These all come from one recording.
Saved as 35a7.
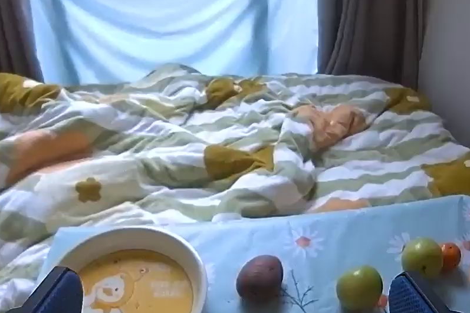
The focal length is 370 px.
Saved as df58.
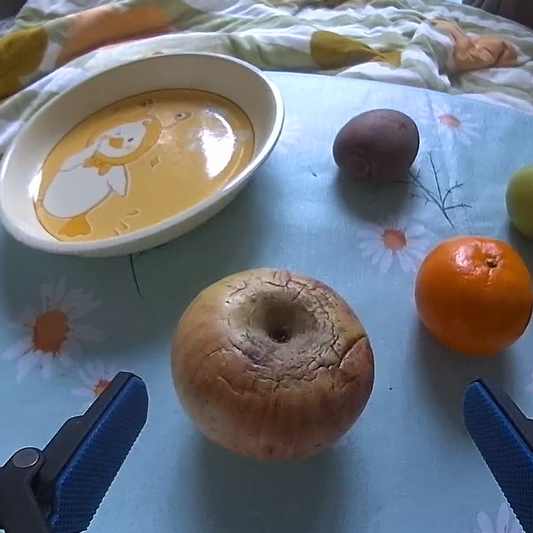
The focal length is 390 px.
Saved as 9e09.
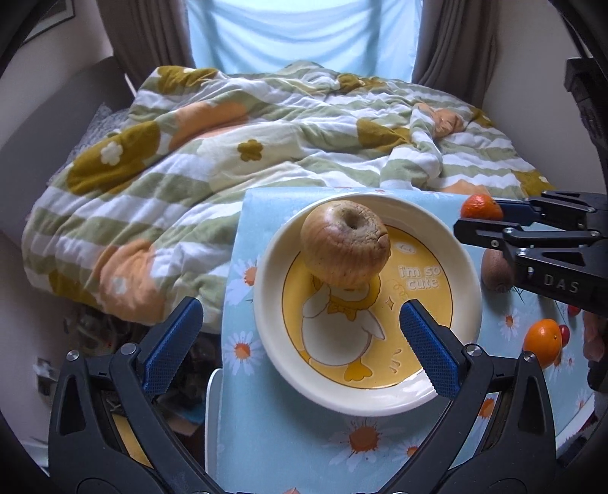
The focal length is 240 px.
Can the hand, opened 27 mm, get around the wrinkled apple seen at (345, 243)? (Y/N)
N
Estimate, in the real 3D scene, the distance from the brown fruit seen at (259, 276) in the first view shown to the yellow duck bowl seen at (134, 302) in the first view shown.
147 mm
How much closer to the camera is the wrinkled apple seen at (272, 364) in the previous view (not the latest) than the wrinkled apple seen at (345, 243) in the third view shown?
44 mm
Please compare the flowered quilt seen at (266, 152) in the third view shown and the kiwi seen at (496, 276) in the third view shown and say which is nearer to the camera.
The kiwi
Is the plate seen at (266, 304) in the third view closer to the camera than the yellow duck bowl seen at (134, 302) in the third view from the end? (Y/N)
Y
